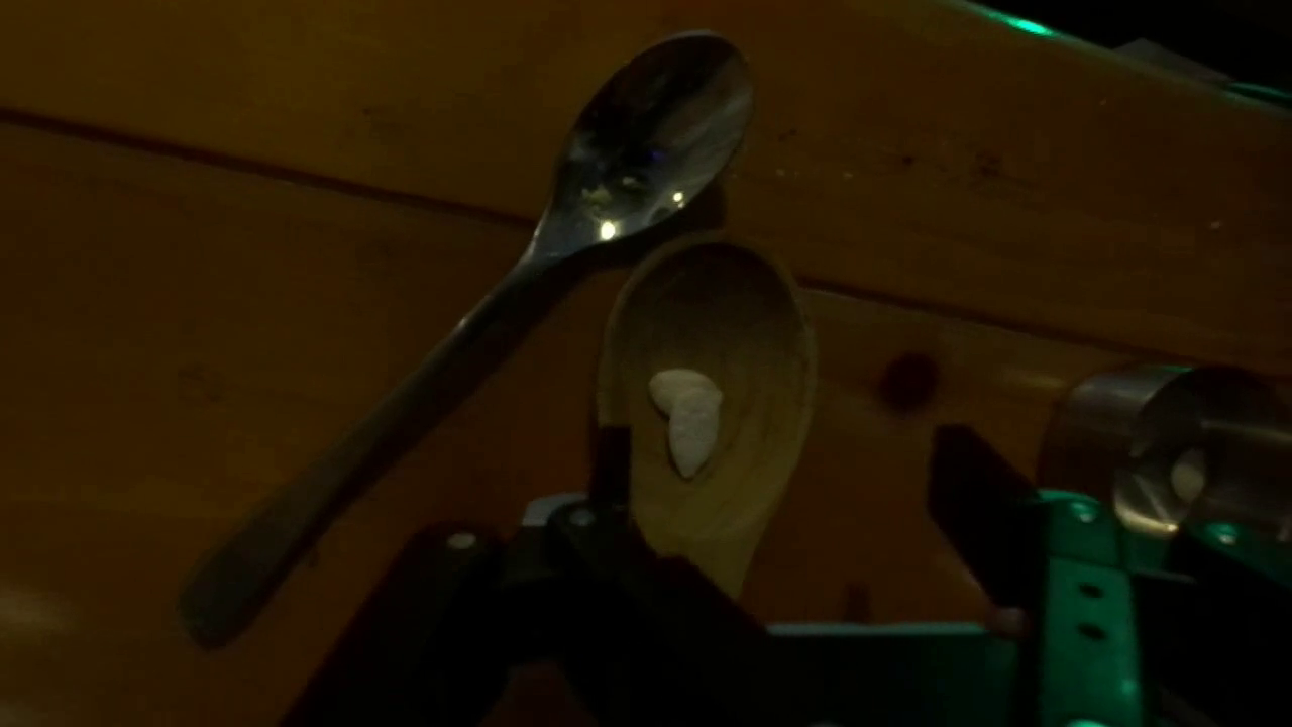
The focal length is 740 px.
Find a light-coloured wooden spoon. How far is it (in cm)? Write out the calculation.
Position in the image: (707, 316)
Edge pixels: (600, 359), (800, 448)
Size in the image = √((800 - 600)² + (448 - 359)²) = 219 px
Physical size ≈ 5.5 cm
Depth = focal length × physical size / size in the image = 740 × 5.5 / 219 = 18.6 cm
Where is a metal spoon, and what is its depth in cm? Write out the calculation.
Position in the image: (652, 142)
Edge pixels: (179, 611), (738, 52)
Size in the image = √((738 - 179)² + (611 - 52)²) = 791 px
Physical size ≈ 17.2 cm
Depth = focal length × physical size / size in the image = 740 × 17.2 / 791 = 16.1 cm
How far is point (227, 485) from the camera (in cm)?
16.5
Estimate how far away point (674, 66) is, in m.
0.162
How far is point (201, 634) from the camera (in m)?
0.165
